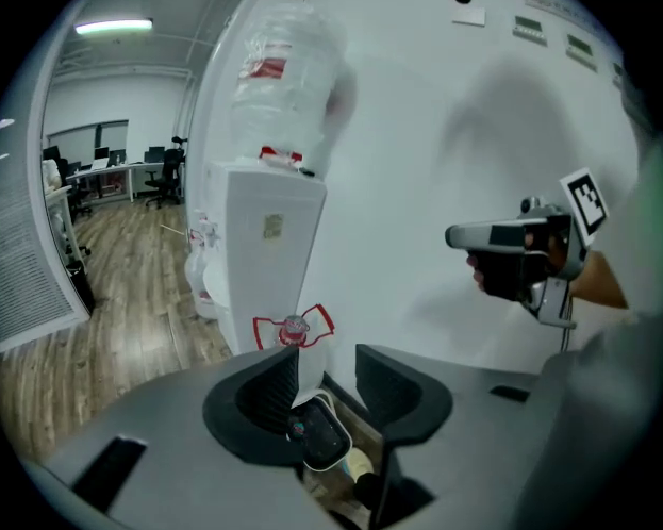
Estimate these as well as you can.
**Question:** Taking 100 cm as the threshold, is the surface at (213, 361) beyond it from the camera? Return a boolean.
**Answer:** False

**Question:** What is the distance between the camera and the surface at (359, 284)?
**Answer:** Somewhere near 46.5 cm.

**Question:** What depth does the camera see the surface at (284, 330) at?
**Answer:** That's 38.3 cm.

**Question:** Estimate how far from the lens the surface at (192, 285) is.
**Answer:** About 65.4 cm from the camera.

